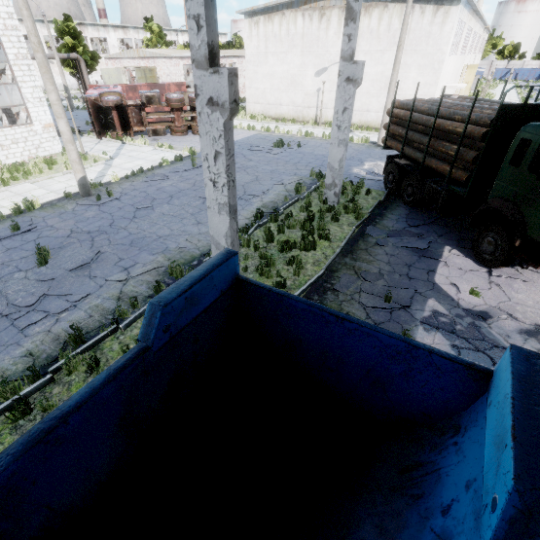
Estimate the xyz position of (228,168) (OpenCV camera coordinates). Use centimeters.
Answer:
(-82, -197, 606)

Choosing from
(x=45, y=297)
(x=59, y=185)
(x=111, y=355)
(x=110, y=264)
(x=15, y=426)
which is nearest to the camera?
(x=15, y=426)

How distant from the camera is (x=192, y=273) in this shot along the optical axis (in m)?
3.04

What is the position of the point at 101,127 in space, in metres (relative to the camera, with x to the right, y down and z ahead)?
(-12.28, -10.32, 22.33)

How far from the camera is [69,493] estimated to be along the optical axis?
87.2 inches

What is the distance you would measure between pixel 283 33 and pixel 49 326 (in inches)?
1134

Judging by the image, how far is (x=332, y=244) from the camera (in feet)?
33.5

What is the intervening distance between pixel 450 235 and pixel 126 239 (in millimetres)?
10896

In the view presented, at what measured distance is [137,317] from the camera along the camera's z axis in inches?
280

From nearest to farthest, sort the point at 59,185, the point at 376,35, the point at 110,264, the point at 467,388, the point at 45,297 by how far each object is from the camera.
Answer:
1. the point at 467,388
2. the point at 45,297
3. the point at 110,264
4. the point at 59,185
5. the point at 376,35

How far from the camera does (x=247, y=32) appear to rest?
27330 millimetres

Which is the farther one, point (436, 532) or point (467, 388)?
point (467, 388)

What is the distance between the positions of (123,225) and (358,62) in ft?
31.6

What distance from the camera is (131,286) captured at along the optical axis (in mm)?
8194

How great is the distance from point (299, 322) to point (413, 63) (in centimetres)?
2647

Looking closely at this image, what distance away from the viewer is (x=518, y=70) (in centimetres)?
6967

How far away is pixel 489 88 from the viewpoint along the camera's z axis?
53275 millimetres

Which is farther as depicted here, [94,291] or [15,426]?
[94,291]

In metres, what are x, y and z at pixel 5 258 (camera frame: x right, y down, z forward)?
(-8.14, -0.35, 9.25)

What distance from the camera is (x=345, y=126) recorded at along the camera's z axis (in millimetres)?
11194

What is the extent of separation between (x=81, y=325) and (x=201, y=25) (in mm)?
6400

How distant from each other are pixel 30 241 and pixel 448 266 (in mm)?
13201

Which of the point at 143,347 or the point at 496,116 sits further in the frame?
the point at 496,116
